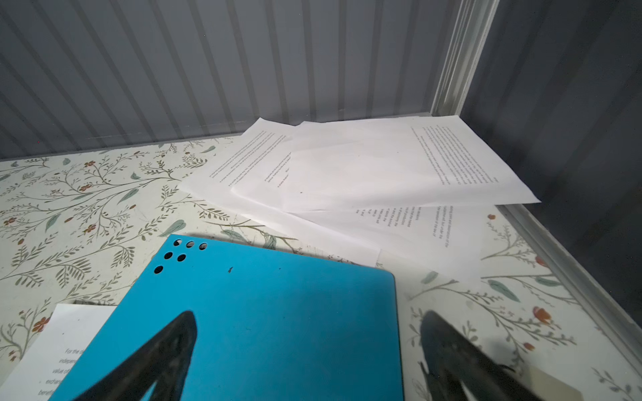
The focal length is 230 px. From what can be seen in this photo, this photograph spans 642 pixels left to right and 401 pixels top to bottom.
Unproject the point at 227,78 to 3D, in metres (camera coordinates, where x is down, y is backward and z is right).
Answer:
(-0.198, -0.407, -0.148)

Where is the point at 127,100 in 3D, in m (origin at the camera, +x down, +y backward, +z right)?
(-0.169, -0.424, -0.343)

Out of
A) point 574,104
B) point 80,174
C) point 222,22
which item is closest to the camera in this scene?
point 574,104

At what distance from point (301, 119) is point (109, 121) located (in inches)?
15.10

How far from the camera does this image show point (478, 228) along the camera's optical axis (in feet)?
0.78

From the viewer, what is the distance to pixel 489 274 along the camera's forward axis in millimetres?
204

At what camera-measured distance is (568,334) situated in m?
0.17

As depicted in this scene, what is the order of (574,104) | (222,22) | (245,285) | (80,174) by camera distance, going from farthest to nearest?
(80,174) → (222,22) → (574,104) → (245,285)

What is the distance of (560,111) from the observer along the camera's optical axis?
0.25 metres

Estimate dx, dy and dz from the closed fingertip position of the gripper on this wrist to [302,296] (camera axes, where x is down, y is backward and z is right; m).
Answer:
(0.033, -0.105, -0.006)

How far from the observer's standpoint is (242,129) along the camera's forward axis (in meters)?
0.47

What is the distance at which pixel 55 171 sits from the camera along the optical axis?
0.40 meters

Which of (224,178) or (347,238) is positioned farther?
(224,178)

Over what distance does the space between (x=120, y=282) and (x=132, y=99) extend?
346 millimetres

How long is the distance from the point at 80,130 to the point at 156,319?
491mm

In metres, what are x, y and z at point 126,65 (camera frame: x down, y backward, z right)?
(-0.210, -0.387, -0.316)

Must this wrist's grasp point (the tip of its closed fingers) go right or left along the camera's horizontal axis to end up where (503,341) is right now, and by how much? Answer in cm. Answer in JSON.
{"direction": "right", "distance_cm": 14.7}

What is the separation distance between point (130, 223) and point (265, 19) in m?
0.34

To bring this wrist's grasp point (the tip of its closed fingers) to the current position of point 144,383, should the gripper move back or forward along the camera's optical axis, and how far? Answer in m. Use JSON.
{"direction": "back", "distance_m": 0.032}

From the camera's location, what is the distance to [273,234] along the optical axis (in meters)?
0.26

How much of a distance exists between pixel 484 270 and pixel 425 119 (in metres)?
0.28

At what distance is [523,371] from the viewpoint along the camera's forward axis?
156 millimetres

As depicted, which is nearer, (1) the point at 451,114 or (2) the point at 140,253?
(2) the point at 140,253

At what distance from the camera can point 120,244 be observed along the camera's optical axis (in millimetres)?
268

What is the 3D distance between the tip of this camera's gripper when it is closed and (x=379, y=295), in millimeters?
124

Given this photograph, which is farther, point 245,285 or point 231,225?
point 231,225

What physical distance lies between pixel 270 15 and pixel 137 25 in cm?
20.9
